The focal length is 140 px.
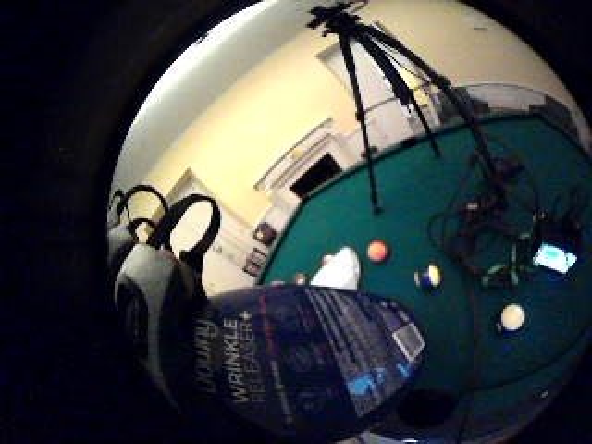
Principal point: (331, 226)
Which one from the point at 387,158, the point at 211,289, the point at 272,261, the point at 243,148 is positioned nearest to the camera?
the point at 387,158

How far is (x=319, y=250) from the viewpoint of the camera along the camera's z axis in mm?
705

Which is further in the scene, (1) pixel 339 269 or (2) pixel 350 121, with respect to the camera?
(2) pixel 350 121

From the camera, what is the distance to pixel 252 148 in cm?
229.9

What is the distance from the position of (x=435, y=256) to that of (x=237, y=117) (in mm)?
3600

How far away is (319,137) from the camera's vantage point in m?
2.559

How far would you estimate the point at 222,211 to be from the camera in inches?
92.61

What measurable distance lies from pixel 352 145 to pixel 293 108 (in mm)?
1507

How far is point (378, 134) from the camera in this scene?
2564mm

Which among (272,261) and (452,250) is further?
(272,261)

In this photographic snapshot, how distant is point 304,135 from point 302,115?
0.486 meters

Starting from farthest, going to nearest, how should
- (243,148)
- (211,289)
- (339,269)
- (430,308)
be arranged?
1. (243,148)
2. (211,289)
3. (339,269)
4. (430,308)

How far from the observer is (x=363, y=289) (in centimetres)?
39.9

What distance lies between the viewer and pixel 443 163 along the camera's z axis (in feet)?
1.519

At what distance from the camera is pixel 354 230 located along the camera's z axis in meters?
0.612

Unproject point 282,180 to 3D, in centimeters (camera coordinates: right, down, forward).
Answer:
(-100.0, -95.1, 266.3)

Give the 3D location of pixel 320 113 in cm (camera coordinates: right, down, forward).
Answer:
(-22.5, -241.5, 243.3)

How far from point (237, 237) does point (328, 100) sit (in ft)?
11.452

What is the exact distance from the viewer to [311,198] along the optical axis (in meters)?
1.401

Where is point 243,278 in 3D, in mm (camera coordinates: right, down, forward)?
(-1750, 1017, 2382)

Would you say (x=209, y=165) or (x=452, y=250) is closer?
(x=452, y=250)

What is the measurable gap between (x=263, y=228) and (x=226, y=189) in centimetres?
118.9

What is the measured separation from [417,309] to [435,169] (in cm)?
55.1
